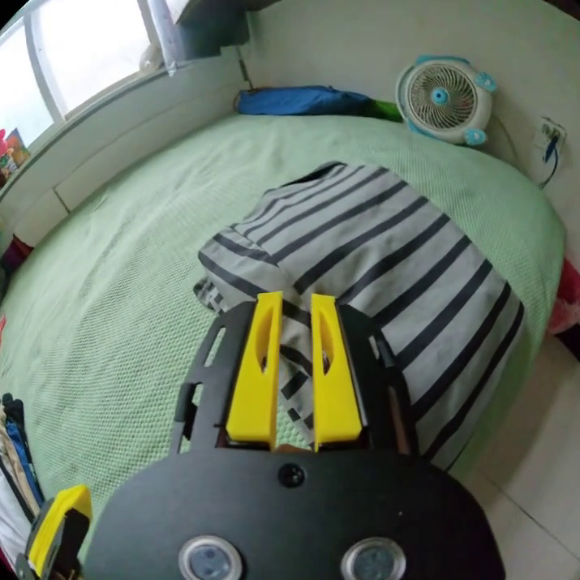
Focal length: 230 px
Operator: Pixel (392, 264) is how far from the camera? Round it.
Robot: 8 inches
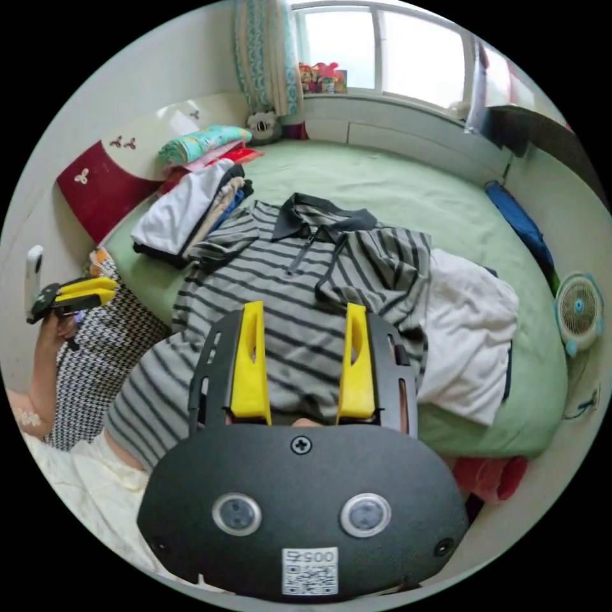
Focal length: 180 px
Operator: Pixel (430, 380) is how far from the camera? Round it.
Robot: 8 inches
